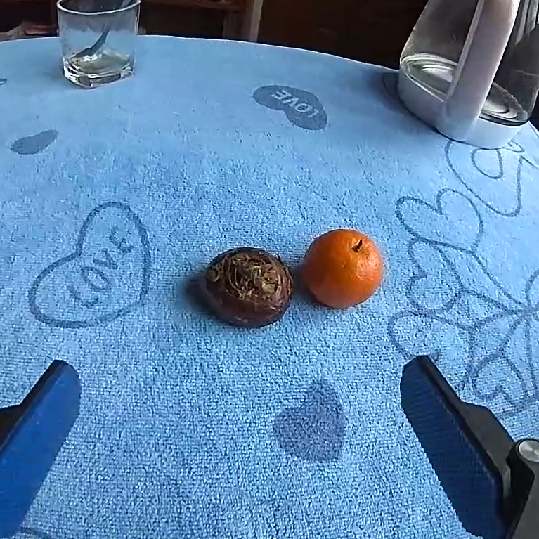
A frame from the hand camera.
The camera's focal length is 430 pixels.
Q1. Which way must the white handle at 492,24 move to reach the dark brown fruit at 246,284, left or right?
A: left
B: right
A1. A

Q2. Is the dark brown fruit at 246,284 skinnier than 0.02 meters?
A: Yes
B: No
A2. B

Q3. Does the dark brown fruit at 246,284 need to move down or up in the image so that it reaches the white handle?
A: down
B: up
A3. B

